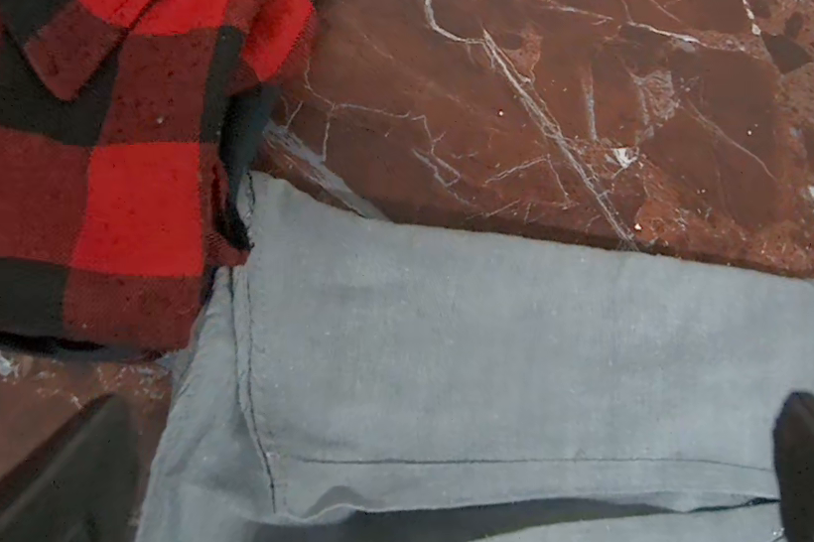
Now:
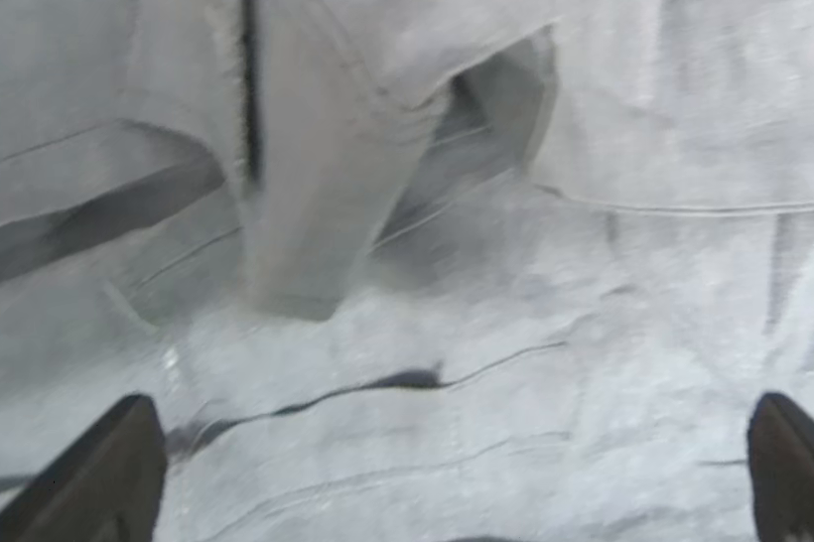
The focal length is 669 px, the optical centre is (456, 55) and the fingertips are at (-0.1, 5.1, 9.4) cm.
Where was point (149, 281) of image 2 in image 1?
out of view
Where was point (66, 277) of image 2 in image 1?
out of view
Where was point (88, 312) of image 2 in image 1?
out of view
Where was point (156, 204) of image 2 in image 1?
[410, 533]
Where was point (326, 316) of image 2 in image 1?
out of view
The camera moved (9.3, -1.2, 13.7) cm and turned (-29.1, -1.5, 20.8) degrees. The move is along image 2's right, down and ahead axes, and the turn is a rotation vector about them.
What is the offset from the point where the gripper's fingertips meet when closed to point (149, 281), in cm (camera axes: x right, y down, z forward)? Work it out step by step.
In image 1: out of view, so can't triangulate
Depth by eye ≈ 14.6 cm
Right of the camera ≈ -6.7 cm
Down from the camera ≈ 4.6 cm
Offset = (right, down, depth) - fingertips = (-6.7, 4.6, 14.6) - (-0.1, 5.1, 9.4) = (-6.6, -0.5, 5.2) cm
If I closed now, would that point be between the fingertips? no
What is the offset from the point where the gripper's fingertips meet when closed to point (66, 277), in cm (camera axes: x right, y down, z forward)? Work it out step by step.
In image 1: out of view, so can't triangulate
Depth by eye ≈ 14.0 cm
Right of the camera ≈ -8.2 cm
Down from the camera ≈ 4.3 cm
Offset = (right, down, depth) - fingertips = (-8.2, 4.3, 14.0) - (-0.1, 5.1, 9.4) = (-8.1, -0.8, 4.6) cm
If I closed now, would that point be between the fingertips? no
